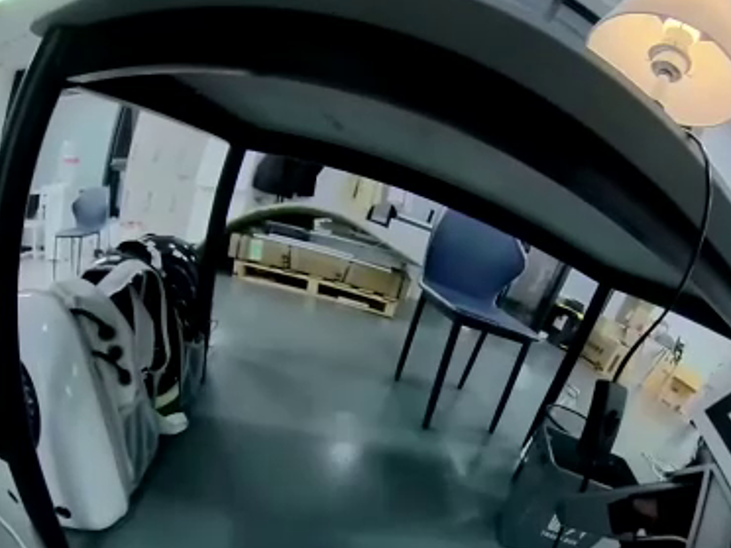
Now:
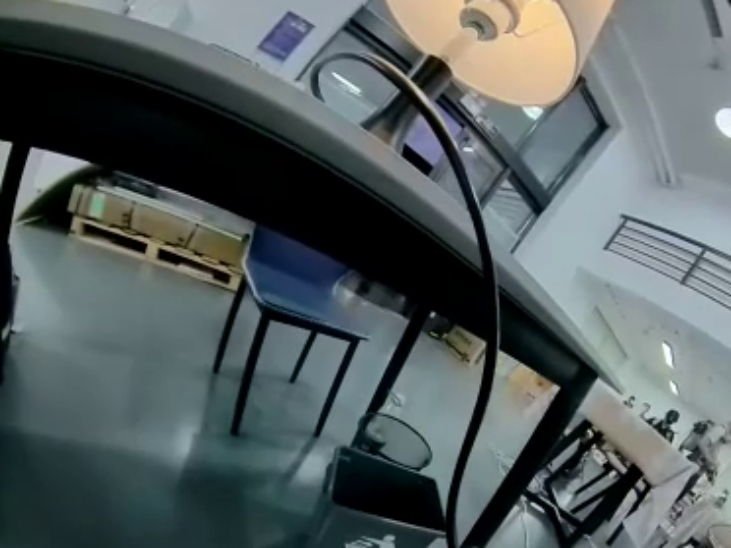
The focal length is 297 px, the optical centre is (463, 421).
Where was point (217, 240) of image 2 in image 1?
[370, 274]
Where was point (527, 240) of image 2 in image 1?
hidden
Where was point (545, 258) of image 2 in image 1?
hidden
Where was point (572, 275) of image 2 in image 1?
hidden
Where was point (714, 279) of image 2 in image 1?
out of view
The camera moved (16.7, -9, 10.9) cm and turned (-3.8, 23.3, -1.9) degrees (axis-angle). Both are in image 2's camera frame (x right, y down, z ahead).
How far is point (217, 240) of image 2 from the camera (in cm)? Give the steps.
In image 1: (370, 274)
Lens distortion: too large to triangulate
Depth ≈ 129.2 cm
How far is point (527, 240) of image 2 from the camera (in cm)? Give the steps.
In image 1: hidden, so can't triangulate
Depth ≈ 373.9 cm
